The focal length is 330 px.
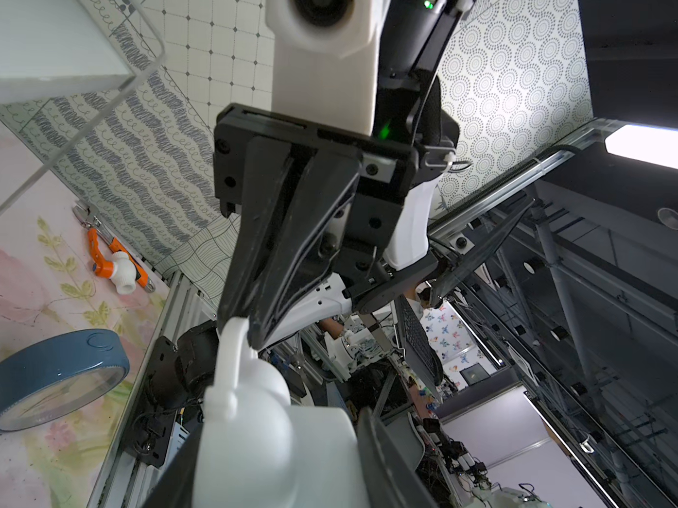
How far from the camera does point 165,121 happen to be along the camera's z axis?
0.589 m

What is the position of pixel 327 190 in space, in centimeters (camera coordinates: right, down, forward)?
(-0.6, -2.4, 13.6)

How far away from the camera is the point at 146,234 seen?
678 mm

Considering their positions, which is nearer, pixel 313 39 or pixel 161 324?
pixel 313 39

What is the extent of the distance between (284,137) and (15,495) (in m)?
0.403

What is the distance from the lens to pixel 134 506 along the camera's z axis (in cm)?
5.9

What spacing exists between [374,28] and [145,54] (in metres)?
0.613

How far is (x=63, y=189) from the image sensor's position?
517 millimetres

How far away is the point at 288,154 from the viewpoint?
14.1 cm

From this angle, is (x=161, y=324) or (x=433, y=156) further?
(x=161, y=324)

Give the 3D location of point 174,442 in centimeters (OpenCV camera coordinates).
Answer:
(-25.1, 26.9, 45.9)

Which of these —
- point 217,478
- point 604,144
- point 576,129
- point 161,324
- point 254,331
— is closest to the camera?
point 217,478

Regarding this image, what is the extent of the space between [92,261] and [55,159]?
246mm

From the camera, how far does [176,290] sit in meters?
0.674

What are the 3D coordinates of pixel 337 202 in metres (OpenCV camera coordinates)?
(-0.002, -0.020, 0.136)

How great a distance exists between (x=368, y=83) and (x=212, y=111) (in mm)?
563

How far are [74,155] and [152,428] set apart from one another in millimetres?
518

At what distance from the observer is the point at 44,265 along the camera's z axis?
0.406 meters

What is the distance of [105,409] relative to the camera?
38.7cm

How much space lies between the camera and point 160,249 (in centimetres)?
70.1

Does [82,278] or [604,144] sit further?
[604,144]

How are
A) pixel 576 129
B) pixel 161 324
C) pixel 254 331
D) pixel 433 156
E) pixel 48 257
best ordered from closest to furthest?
pixel 254 331 → pixel 433 156 → pixel 48 257 → pixel 161 324 → pixel 576 129

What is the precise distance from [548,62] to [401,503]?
0.858 metres
